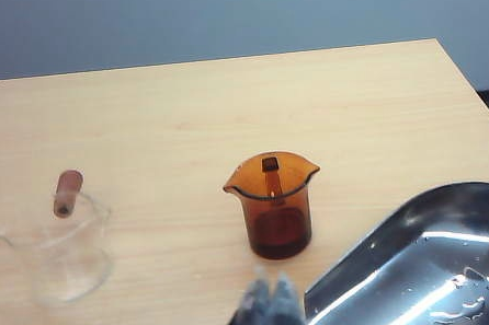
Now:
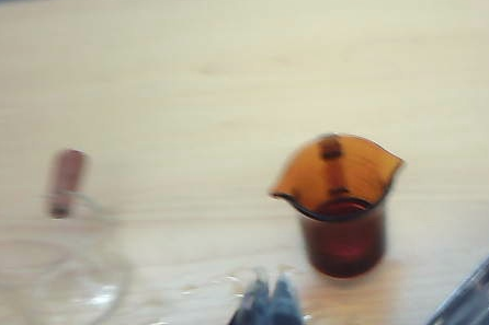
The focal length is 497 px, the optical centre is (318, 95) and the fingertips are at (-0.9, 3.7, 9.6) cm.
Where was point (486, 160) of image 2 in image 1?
[391, 184]
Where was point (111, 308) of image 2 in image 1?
[98, 283]
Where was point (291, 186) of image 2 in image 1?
[239, 184]
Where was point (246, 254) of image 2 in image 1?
[204, 248]
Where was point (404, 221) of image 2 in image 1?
[326, 223]
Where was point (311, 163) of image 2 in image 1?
[256, 172]
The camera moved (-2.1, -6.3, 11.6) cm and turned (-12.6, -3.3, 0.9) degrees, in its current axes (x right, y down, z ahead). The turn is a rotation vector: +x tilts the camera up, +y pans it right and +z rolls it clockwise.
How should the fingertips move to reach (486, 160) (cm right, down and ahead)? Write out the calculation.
In image 1: (391, 184)
Lens distortion: small
Corrected for the turn = (391, 184) rotated by (12.6, 3.3, -0.9) degrees = (420, 73)
Parallax in y = 73 − 160 = -87 px
Pixels from centre = 73 − 95 = -22 px
Depth = (focal length × move down − pixels from centre × move ahead) / parallax = (497 × (-6.3) − (-22) × 11.6) / (-87) = (-3131.1 − (-255.2)) / (-87) = -2875.9 / (-87) = 33.1 cm
Right of the camera = (x − centre x) × depth / focal length = (486 − 318) × 33.1 / 497 = 11.2 cm
Down from the camera = (y − centre y) × depth / focal length = (160 − 95) × 33.1 / 497 = 4.3 cm
Offset = (right, down, depth) − fingertips = (11.2, 4.3, 33.1) − (-0.9, 3.7, 9.6) = (12.1, 0.6, 23.5) cm
Between the fingers? no
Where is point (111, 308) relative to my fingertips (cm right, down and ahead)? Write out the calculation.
In image 1: (98, 283)
Lens distortion: small
Corrected for the turn = (98, 283) rotated by (12.6, 3.3, -0.9) degrees = (144, 166)
Parallax in y = 166 − 308 = -142 px
Pixels from centre = 166 − 95 = 71 px
Depth = (focal length × move down − pixels from centre × move ahead) / parallax = (497 × (-6.3) − 71 × 11.6) / (-142) = (-3131.1 − 823.6) / (-142) = -3954.7 / (-142) = 27.8 cm
Right of the camera = (x − centre x) × depth / focal length = (111 − 318) × 27.8 / 497 = -11.6 cm
Down from the camera = (y − centre y) × depth / focal length = (308 − 95) × 27.8 / 497 = 11.9 cm
Offset = (right, down, depth) − fingertips = (-11.6, 11.9, 27.8) − (-0.9, 3.7, 9.6) = (-10.7, 8.2, 18.2) cm
Between the fingers? no
